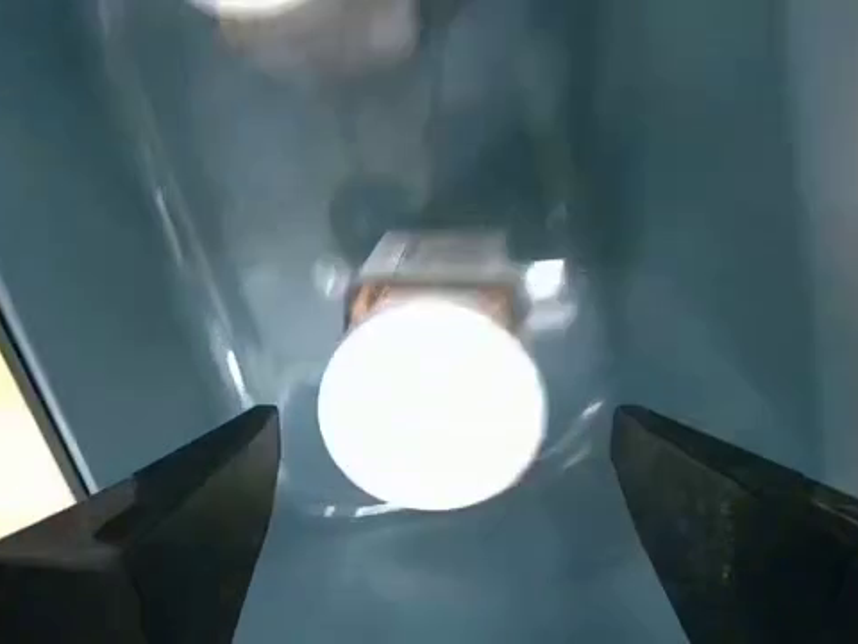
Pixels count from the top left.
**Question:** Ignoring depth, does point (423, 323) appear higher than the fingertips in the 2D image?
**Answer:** yes

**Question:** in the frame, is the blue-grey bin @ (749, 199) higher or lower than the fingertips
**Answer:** higher

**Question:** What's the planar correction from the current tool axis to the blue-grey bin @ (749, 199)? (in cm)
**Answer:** 11.1 centimetres right / 3.0 centimetres up

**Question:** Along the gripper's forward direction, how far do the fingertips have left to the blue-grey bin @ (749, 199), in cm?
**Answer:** 10.4 centimetres

